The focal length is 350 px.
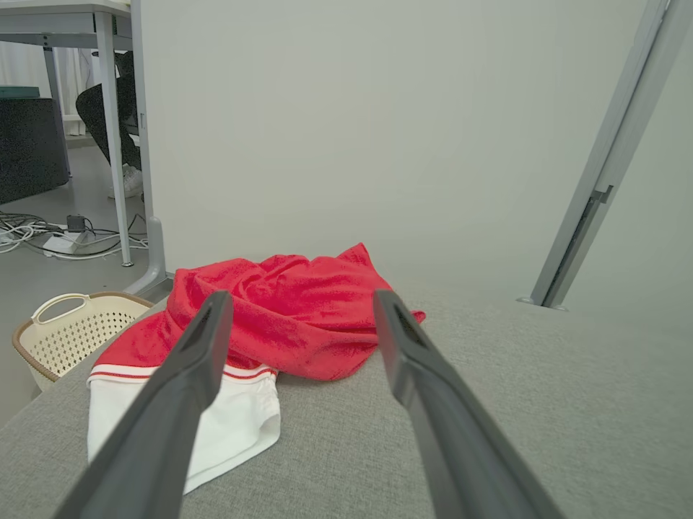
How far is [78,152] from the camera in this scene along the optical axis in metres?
2.534

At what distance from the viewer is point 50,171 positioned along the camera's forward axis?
168.9 cm

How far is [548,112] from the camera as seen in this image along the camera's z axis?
679 mm

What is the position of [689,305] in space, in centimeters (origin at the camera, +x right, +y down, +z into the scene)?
(68.2, 9.1, 74.3)

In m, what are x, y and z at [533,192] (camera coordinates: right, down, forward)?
(0.363, -0.130, 0.733)

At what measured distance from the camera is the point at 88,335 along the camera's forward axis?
26.81 inches

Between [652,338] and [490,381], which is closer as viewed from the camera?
[490,381]

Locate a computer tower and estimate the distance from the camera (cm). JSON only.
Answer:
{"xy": [14, 143], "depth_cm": 142.7}

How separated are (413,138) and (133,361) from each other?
2.127 ft

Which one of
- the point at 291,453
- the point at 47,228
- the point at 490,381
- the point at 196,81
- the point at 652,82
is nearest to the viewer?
the point at 291,453

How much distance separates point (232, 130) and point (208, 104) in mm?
79

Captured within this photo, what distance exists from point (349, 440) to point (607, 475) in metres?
0.173

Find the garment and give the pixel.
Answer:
[289,317]

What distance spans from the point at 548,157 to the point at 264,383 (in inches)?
27.18

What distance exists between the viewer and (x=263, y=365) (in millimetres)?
266

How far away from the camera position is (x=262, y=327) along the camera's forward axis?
275mm

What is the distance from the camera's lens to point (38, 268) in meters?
1.030

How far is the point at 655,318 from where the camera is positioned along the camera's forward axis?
0.767 meters

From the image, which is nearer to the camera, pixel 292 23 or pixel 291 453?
pixel 291 453
